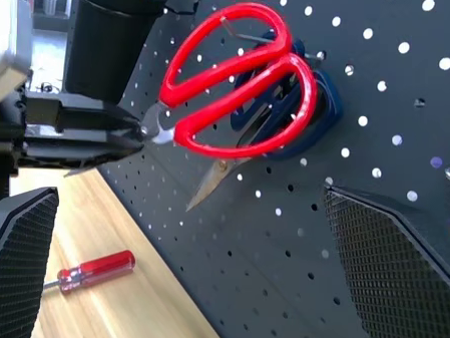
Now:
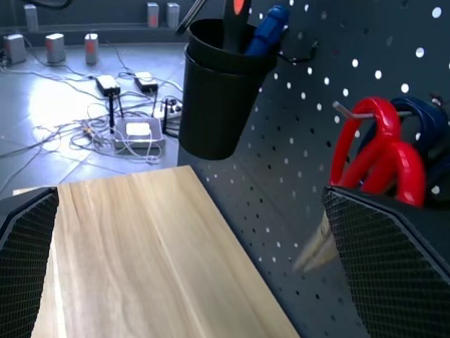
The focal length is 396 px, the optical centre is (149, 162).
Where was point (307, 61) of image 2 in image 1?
[190, 15]
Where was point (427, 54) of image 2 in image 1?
[289, 2]
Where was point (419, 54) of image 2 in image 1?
[283, 3]
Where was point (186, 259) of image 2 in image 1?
[69, 217]
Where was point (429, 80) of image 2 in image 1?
[290, 23]
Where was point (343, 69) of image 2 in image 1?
hidden
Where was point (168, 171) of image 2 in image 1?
hidden
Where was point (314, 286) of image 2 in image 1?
[190, 229]
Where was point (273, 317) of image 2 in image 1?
[153, 265]
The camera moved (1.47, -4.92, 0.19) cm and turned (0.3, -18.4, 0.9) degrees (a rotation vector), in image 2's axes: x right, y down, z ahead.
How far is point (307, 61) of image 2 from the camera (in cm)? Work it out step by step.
Match in image 1: (190, 15)
Lens distortion: small
With the camera's turn undone = (190, 15) rotated by (-0.3, 18.4, -0.9) degrees = (325, 2)
Disparity in y = 2 - 61 = -59 px
Pixels from centre = 2 - 162 = -160 px
Depth = (focal length × move down - pixels from centre × move ahead) / disparity = (396 × (-4.92) - (-160) × 0.19) / (-59) = (-1948.32 - (-30.4)) / (-59) = -1917.92 / (-59) = 32.5 cm
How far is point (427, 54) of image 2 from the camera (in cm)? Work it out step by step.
Match in image 1: (289, 2)
Lens distortion: small
With the camera's turn undone = (289, 2) rotated by (-0.3, 18.4, -0.9) degrees = (453, -30)
Disparity in y = -30 - 54 = -84 px
Pixels from centre = -30 - 162 = -192 px
Depth = (focal length × move down - pixels from centre × move ahead) / disparity = (396 × (-4.92) - (-192) × 0.19) / (-84) = (-1948.32 - (-36.48)) / (-84) = -1911.84 / (-84) = 22.8 cm
